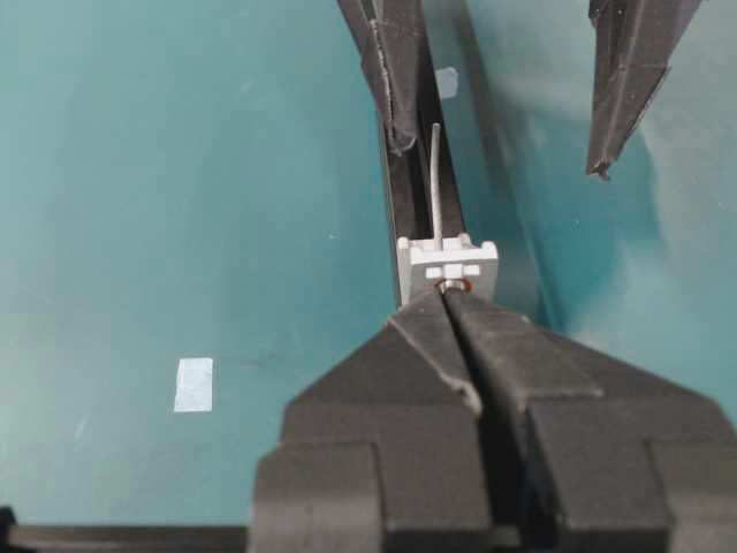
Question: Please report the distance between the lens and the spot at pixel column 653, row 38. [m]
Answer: Around 0.163m.

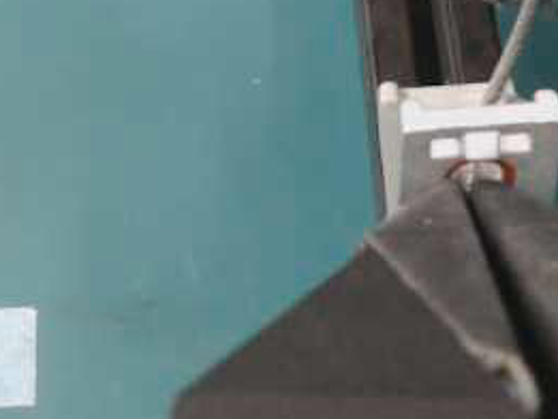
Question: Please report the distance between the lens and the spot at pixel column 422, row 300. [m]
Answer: Around 0.107m.

